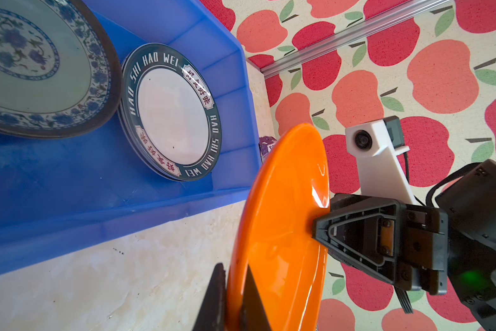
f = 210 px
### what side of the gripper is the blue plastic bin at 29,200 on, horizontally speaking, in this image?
Left.

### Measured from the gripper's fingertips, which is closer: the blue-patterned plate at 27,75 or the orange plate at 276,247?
The orange plate.

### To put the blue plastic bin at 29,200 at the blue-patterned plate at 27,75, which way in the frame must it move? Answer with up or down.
Up.

